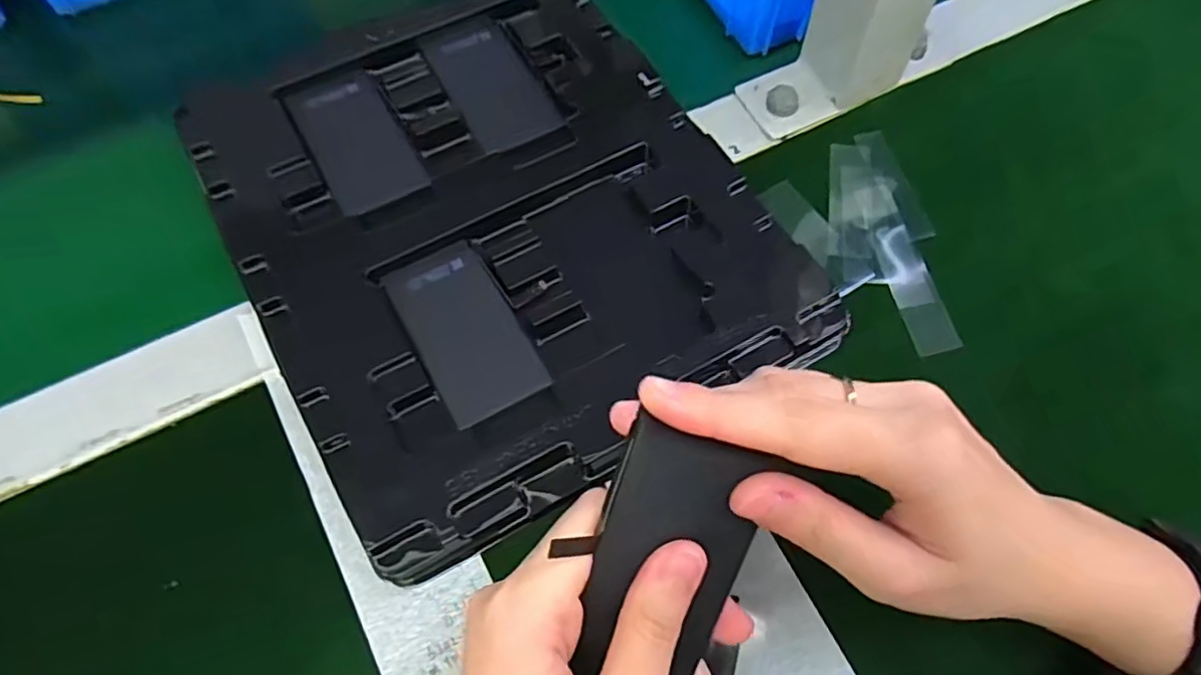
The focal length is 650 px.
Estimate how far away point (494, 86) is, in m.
0.333
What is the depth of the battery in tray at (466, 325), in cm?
28.6
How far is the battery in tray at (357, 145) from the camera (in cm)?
32.4
